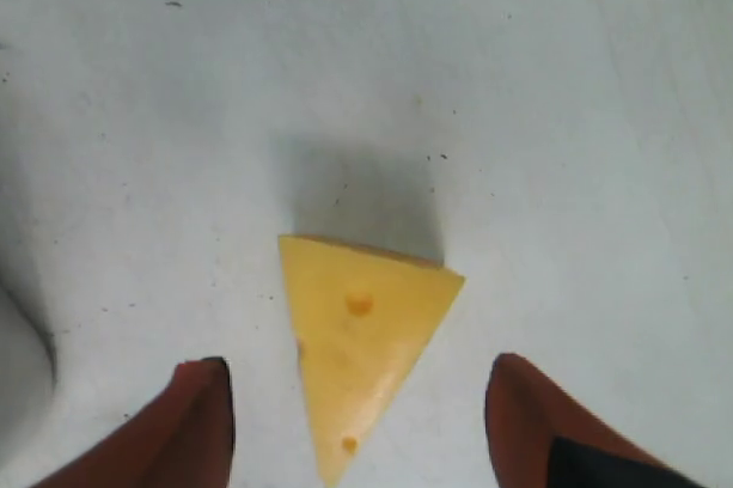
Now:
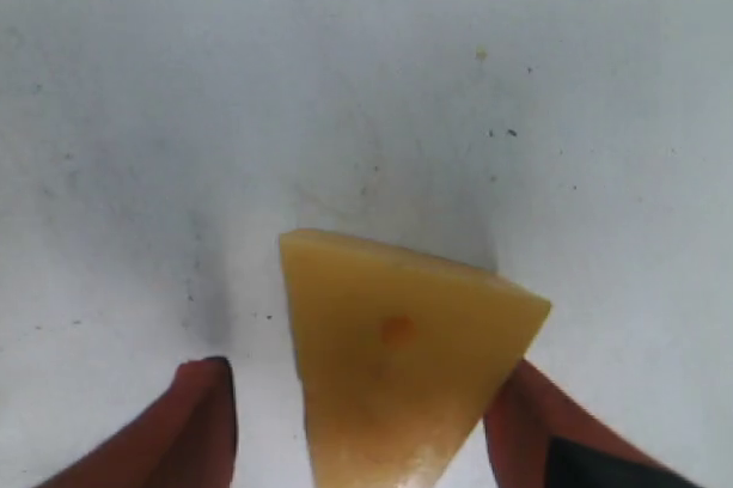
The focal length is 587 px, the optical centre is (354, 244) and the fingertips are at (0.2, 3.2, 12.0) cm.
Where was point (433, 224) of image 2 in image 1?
[389, 225]
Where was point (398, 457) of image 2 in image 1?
[363, 388]
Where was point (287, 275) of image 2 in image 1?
[284, 266]
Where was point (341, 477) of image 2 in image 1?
[324, 402]
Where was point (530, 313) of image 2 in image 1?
[449, 285]
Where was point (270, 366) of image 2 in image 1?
[273, 334]
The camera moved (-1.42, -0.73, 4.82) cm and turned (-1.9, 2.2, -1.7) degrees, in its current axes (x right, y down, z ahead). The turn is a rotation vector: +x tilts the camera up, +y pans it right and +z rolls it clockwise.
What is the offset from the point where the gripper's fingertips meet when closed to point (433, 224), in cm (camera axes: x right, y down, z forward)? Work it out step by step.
In image 1: (389, 225)
Lens distortion: small
Without the rotation = (389, 225) rotated by (1.9, -2.2, 1.7) degrees = (367, 206)
Shift in x = 367 − 433 = -66 px
Pixels from centre = 367 − 354 = 13 px
Depth = (focal length × move right − pixels from centre × move ahead) / shift = (587 × (-1.42) − 13 × 4.82) / (-66) = (-833.54 − 62.66) / (-66) = -896.2 / (-66) = 13.6 cm
Right of the camera = (x − centre x) × depth / focal length = (433 − 354) × 13.6 / 587 = 1.8 cm
Down from the camera = (y − centre y) × depth / focal length = (224 − 244) × 13.6 / 587 = -0.5 cm
Offset = (right, down, depth) − fingertips = (1.8, -0.5, 13.6) − (0.2, 3.2, 12.0) = (1.6, -3.7, 1.6) cm
Would the fingertips close on that exact spot? no
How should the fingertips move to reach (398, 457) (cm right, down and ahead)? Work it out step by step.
In image 1: (363, 388)
Lens distortion: small
Without the rotation = (363, 388) rotated by (1.9, -2.2, 1.7) degrees = (337, 367)
Shift in y = 367 − 457 = -90 px
Pixels from centre = 367 − 244 = 123 px
Depth = (focal length × move down − pixels from centre × move ahead) / shift = (587 × (-0.73) − 123 × 4.82) / (-90) = (-428.51 − 592.86) / (-90) = -1021.37 / (-90) = 11.3 cm
Right of the camera = (x − centre x) × depth / focal length = (398 − 354) × 11.3 / 587 = 0.8 cm
Down from the camera = (y − centre y) × depth / focal length = (457 − 244) × 11.3 / 587 = 4.1 cm
Offset = (right, down, depth) − fingertips = (0.8, 4.1, 11.3) − (0.2, 3.2, 12.0) = (0.6, 0.9, -0.7) cm
Would the fingertips close on that exact spot? yes
